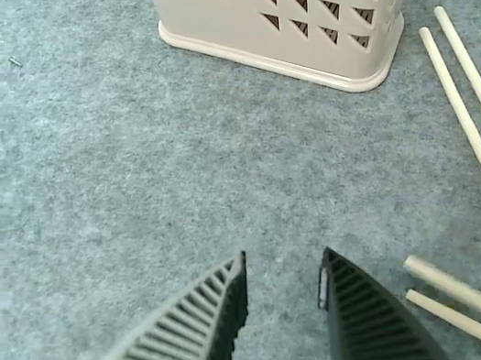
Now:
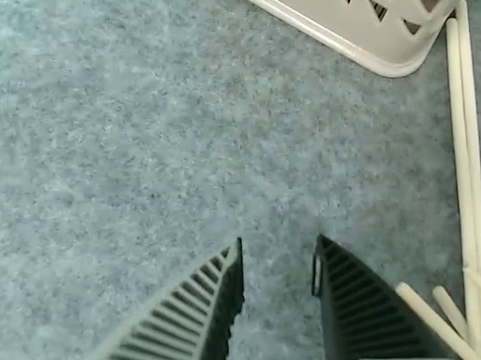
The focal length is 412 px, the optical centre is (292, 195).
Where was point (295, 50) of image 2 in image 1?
[275, 88]
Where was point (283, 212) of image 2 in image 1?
[286, 217]
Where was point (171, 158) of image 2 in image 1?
[182, 191]
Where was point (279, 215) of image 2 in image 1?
[283, 220]
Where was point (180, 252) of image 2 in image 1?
[199, 267]
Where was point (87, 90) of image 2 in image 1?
[108, 150]
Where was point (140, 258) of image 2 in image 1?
[164, 279]
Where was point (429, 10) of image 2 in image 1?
[369, 21]
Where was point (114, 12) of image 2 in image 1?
[126, 91]
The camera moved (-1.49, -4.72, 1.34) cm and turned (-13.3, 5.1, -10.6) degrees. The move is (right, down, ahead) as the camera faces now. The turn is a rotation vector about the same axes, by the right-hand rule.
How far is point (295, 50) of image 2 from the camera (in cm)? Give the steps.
In image 1: (275, 88)
Lens distortion: small
Without the rotation = (275, 88) rotated by (13.3, -5.1, 10.6) degrees = (266, -28)
Shift in y = -28 - 50 = -78 px
Pixels from centre = -28 - 195 = -223 px
Depth = (focal length × move down - pixels from centre × move ahead) / shift = (412 × (-4.72) - (-223) × 1.34) / (-78) = (-1944.64 - (-298.82)) / (-78) = -1645.82 / (-78) = 21.1 cm
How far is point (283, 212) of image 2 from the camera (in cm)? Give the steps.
In image 1: (286, 217)
Lens distortion: small
Without the rotation = (286, 217) rotated by (13.3, -5.1, 10.6) degrees = (254, 116)
Shift in y = 116 - 212 = -96 px
Pixels from centre = 116 - 195 = -79 px
Depth = (focal length × move down - pixels from centre × move ahead) / shift = (412 × (-4.72) - (-79) × 1.34) / (-96) = (-1944.64 - (-105.86)) / (-96) = -1838.78 / (-96) = 19.2 cm
